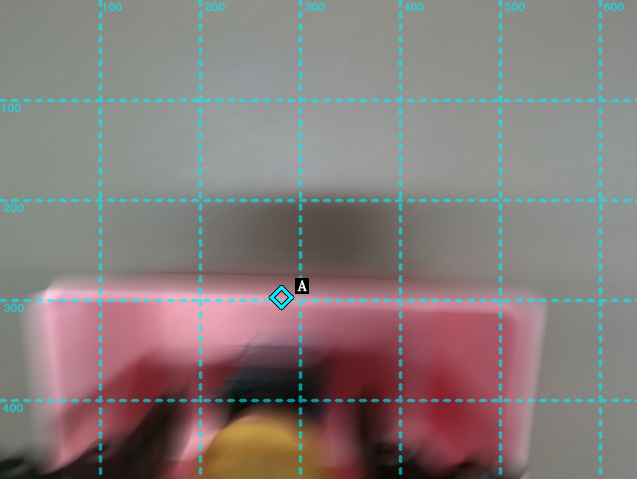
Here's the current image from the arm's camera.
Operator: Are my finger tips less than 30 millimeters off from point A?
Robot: no
